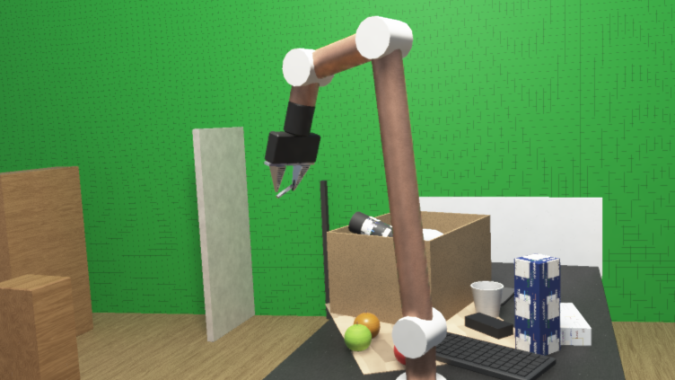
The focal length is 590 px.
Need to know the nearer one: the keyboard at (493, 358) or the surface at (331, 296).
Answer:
The keyboard at (493, 358).
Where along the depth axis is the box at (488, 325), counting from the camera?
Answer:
About 1.36 m.
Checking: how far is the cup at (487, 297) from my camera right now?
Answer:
About 1.47 m.
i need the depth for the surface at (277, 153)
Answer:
About 1.16 m.
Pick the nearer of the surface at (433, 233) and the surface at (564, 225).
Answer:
The surface at (433, 233).
